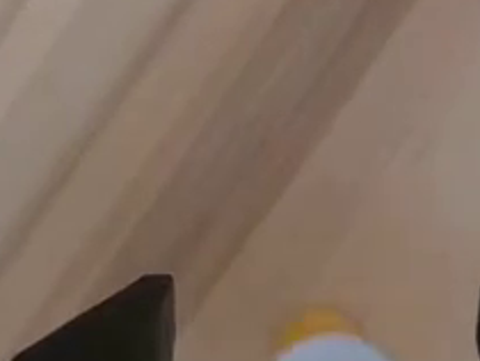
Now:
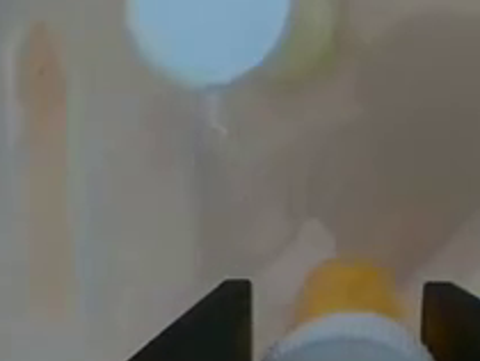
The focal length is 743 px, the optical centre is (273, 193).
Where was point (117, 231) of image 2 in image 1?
out of view
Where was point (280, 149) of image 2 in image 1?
out of view
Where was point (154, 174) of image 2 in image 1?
out of view
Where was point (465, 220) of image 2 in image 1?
out of view
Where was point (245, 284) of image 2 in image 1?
on the gripper
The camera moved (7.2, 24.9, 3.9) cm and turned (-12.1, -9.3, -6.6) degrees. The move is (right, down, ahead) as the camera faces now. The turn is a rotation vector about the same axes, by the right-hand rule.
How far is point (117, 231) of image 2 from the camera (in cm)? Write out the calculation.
Match in image 1: out of view, so can't triangulate
Estimated depth: about 20.0 cm
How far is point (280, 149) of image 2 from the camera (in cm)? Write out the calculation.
Match in image 1: out of view, so can't triangulate
Estimated depth: about 18.8 cm
